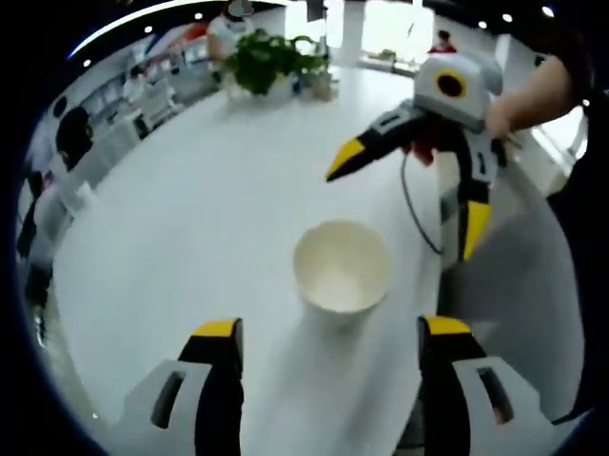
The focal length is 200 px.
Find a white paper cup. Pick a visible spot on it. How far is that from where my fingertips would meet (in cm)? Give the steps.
Where the fingertips would meet: at (321, 312), depth ≈ 12.4 cm
White paper cup: at (341, 256), depth ≈ 14.2 cm
Forward = object depth - fingertip depth = 14.2 - 12.4 = 1.8 cm
Right of the fingertips ≈ 1.3 cm
Down from the fingertips ≈ -3.4 cm
Distance = √(forward² + right² + down²) = √(1.8² + 1.3² + (-3.4)²) = 4.1 cm
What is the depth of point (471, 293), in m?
0.23
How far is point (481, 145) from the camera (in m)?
0.14
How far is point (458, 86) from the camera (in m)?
0.11
